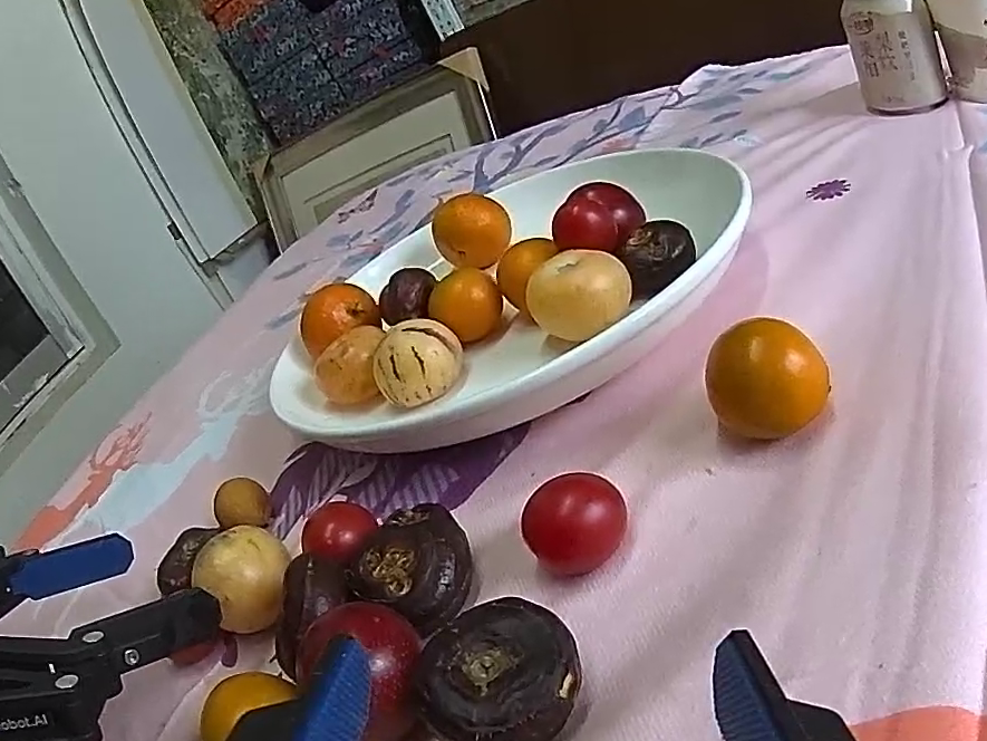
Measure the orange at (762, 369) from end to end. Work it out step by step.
Physical size: about 3.8 cm
Opposite edges: (742, 321), (790, 436)
Apparent size = sqrt((790 - 742)^2 + (436 - 321)^2) = 125 px
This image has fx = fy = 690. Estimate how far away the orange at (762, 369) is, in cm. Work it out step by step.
Depth = focal length * physical size / apparent size = 690 * 3.8 / 125 = 21.0 cm
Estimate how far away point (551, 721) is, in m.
0.153
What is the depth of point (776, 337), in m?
0.194
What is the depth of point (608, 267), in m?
0.266
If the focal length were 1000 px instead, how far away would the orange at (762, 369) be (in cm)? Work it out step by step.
Depth = focal length * physical size / apparent size = 1000 * 3.8 / 125 = 30.4 cm
